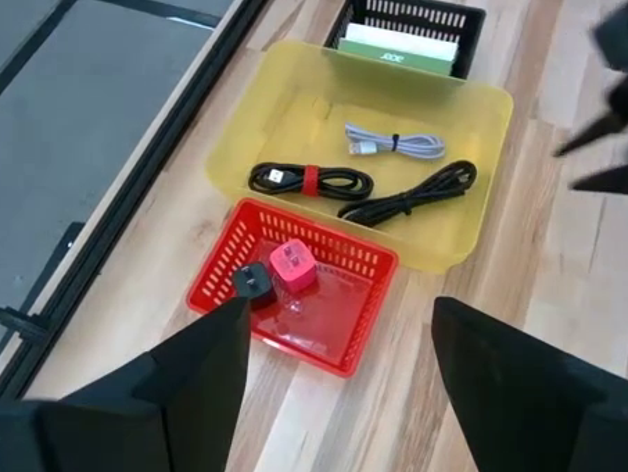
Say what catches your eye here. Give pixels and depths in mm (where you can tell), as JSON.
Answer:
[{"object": "green-and-white box", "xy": [397, 43], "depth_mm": 466}, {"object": "grey cable", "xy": [391, 145]}, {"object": "small red block", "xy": [290, 264], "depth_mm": 401}]

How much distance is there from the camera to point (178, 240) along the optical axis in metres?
0.462

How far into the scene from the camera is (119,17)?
179.1cm

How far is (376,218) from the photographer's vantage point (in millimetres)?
452

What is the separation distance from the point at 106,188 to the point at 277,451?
1284mm

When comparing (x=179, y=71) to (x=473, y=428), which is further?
(x=179, y=71)

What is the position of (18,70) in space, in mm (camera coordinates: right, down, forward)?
(-1136, -638, 1692)

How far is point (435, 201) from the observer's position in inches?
18.35

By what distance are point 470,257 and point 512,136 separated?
0.507ft

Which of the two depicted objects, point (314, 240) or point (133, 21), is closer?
point (314, 240)

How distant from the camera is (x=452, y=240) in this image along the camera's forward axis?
447mm

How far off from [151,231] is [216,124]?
14.9 centimetres

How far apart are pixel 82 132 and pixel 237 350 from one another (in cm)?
169.7

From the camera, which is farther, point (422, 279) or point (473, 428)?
point (422, 279)

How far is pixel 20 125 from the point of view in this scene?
1.571 meters

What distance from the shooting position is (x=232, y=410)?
0.090 metres

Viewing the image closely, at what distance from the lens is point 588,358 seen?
39.4 cm

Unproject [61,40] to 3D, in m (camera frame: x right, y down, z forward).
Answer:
(-0.999, -0.771, 1.747)
